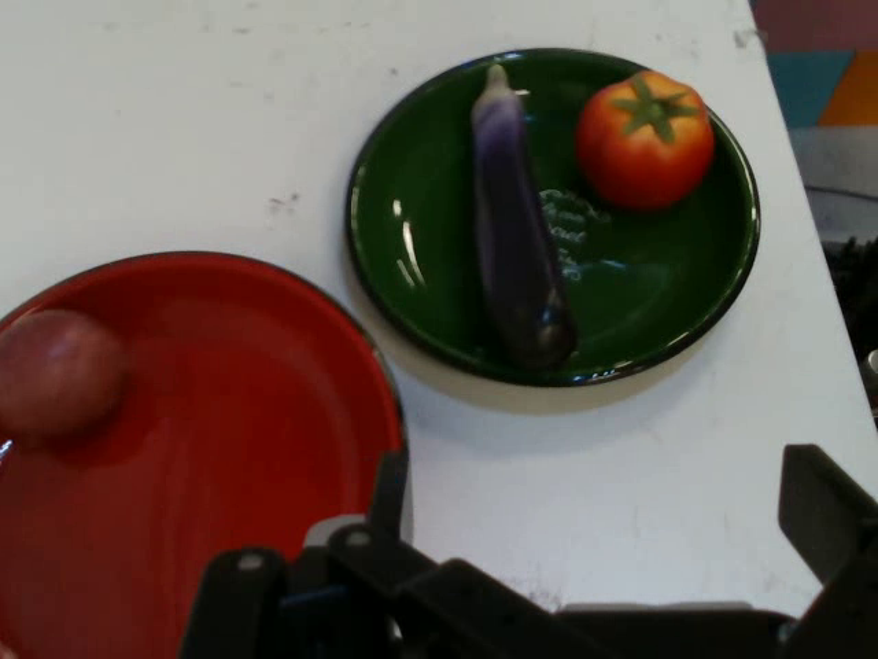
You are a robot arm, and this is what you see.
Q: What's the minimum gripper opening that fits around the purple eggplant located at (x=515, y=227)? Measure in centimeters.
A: 3.6 cm
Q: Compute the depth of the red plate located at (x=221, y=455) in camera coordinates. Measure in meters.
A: 0.428 m
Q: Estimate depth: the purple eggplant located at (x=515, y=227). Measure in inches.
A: 16.9 in
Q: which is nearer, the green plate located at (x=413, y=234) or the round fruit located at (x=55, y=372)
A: the round fruit
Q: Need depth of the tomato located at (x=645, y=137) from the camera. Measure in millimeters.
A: 440 mm
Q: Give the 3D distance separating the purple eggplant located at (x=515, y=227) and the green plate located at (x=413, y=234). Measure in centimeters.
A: 7.9 cm
